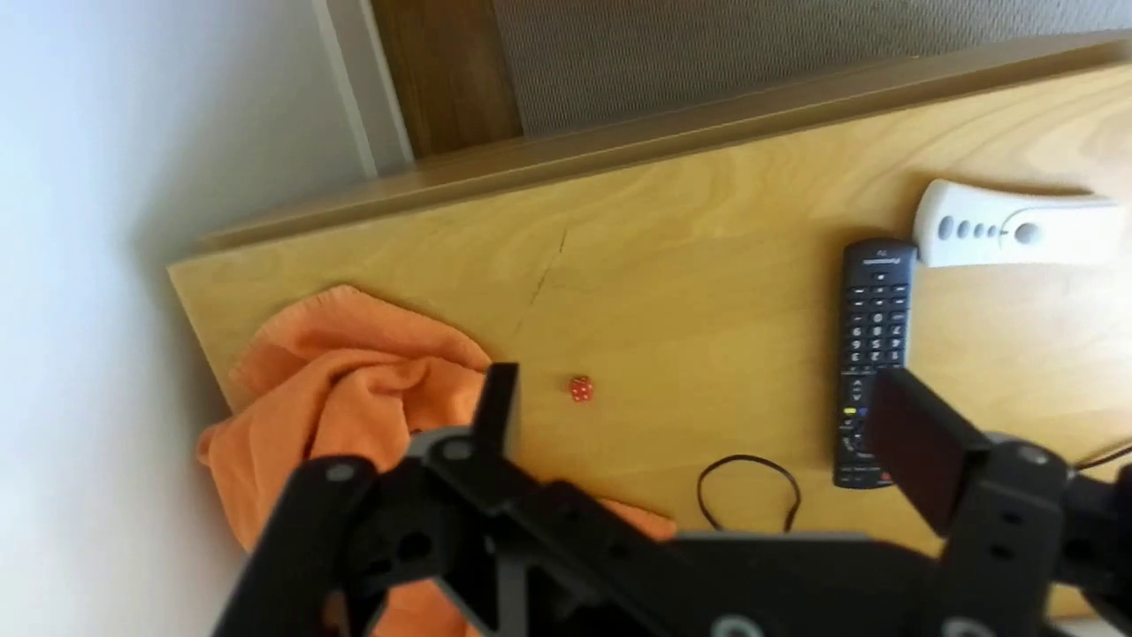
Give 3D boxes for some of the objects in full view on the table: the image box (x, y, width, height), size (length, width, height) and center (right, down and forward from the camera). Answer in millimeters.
white remote control: [914, 180, 211, 87], [138, 56, 25], [320, -68, 460] mm

